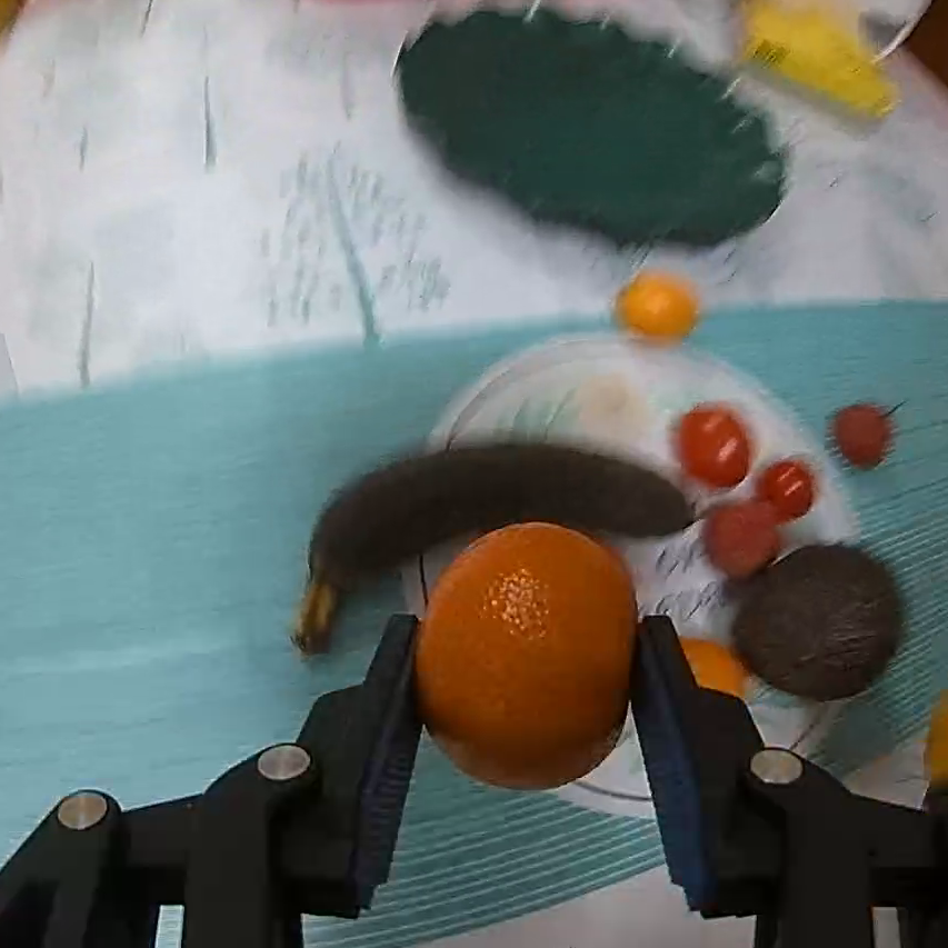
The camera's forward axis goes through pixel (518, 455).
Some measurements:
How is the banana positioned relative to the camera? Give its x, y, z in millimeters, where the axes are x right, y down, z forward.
(-18, 9, 227)
